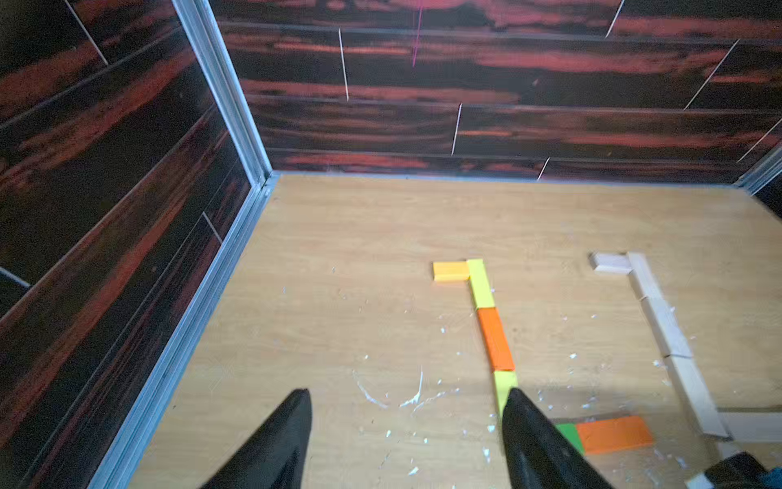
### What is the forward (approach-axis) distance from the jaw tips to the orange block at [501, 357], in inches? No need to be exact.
The gripper's remaining advance to be level with the orange block at [501, 357] is 8 inches.

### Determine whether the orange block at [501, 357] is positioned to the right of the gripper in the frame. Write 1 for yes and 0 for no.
1

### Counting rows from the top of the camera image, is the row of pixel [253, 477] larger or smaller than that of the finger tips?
The row number is larger for pixel [253, 477].

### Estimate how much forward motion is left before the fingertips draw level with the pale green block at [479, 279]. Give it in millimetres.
Along where the gripper points, the separation between its tips and the pale green block at [479, 279] is 322 millimetres.

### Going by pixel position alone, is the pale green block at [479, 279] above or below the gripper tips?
The pale green block at [479, 279] appears above the gripper tips in the picture.

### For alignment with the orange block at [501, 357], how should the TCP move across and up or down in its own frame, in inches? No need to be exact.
The sideways and vertical offset from the gripper's axis to the orange block at [501, 357] is 5 inches right and 8 inches down.

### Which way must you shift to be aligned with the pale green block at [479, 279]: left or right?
In this image, the pale green block at [479, 279] sits on the gripper's right.

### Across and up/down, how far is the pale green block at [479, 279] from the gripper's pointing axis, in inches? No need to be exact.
To line the gripper up with the pale green block at [479, 279] in its own frame, it should move 5 inches right and 6 inches down.

